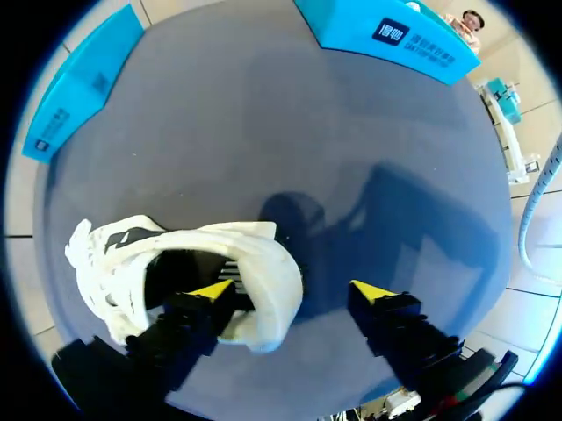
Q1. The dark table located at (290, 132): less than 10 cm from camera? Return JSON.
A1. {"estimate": false}

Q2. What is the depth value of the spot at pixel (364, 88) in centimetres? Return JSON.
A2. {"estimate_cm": 20.8}

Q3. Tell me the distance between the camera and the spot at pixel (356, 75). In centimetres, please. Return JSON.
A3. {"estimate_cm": 20.8}

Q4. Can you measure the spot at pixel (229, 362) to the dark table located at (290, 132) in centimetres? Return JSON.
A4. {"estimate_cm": 29.3}

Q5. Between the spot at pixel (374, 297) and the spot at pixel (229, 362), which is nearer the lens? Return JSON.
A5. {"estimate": "spot at pixel (374, 297)"}

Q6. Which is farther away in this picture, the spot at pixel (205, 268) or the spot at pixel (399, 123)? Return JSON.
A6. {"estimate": "spot at pixel (399, 123)"}

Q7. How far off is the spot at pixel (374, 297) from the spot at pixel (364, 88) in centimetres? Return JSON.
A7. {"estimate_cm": 26.9}

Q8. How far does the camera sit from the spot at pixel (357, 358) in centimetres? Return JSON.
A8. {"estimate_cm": 19.1}

